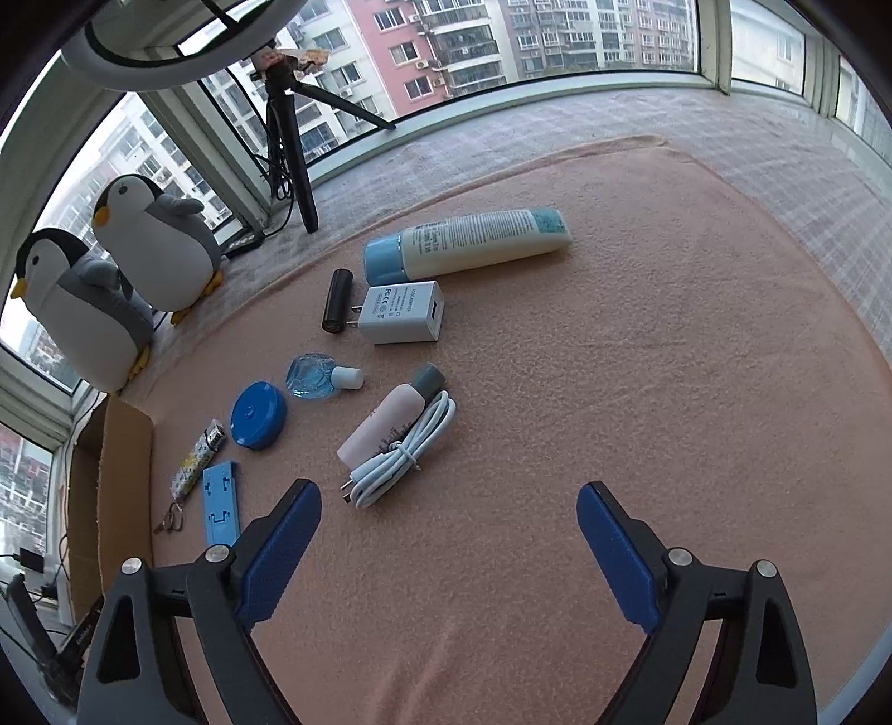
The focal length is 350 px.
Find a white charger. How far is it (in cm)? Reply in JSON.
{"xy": [402, 313], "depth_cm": 20.0}
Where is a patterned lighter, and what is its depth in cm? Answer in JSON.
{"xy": [198, 460], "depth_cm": 21.9}
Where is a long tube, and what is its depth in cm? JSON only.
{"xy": [469, 243], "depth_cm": 21.0}
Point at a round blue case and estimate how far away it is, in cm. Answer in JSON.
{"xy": [258, 414], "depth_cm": 21.3}
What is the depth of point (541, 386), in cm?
18.1
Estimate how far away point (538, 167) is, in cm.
27.0
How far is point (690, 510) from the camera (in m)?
0.130
